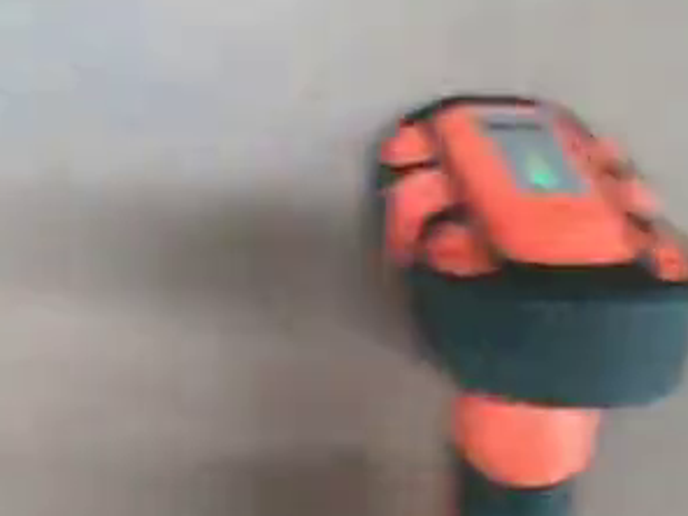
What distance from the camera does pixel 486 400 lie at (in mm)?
222

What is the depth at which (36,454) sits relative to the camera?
0.283m

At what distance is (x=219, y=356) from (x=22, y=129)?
0.306 ft

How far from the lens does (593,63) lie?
284 millimetres

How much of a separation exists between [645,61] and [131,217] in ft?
0.528

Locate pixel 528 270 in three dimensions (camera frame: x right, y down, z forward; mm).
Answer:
(40, 3, 204)

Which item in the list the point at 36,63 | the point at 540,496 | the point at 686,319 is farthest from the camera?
the point at 36,63

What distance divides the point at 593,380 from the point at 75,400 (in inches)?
6.41

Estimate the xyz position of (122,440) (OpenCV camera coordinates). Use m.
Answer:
(-0.073, 0.060, 0.286)

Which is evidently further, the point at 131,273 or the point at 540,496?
the point at 131,273

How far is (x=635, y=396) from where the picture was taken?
20.6cm

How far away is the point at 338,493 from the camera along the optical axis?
29.8 cm

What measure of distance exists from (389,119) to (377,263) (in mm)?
44

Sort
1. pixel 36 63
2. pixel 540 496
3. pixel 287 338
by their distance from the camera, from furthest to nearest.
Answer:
pixel 287 338 → pixel 36 63 → pixel 540 496

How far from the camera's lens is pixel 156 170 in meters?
0.274

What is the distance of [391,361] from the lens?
0.960 ft

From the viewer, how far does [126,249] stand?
0.276 m

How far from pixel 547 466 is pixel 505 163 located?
0.077 m

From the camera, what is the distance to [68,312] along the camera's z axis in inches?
10.90

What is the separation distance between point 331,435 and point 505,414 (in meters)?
0.086

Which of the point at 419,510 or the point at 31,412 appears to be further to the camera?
the point at 419,510

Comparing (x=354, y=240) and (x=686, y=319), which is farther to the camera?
(x=354, y=240)

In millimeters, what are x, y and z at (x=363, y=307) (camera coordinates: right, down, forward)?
(6, 16, 288)
